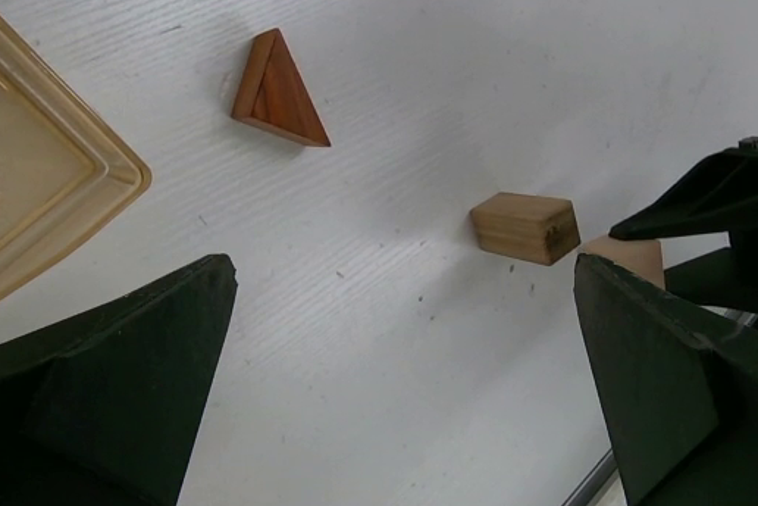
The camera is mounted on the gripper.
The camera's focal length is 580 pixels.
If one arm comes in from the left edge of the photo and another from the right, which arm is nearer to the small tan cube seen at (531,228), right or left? right
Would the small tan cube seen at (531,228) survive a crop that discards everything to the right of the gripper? no
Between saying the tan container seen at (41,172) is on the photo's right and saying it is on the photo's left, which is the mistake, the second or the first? the first
